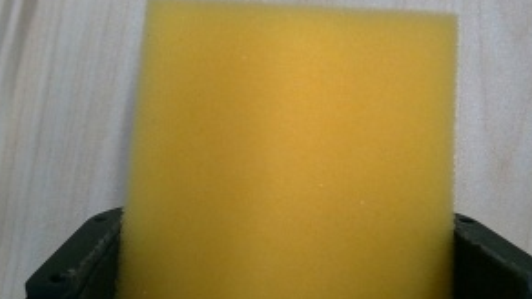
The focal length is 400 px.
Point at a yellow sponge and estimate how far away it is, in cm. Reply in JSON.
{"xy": [283, 298], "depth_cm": 7.9}
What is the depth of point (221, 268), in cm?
8.0
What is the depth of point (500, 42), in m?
0.12
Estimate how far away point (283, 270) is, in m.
0.08
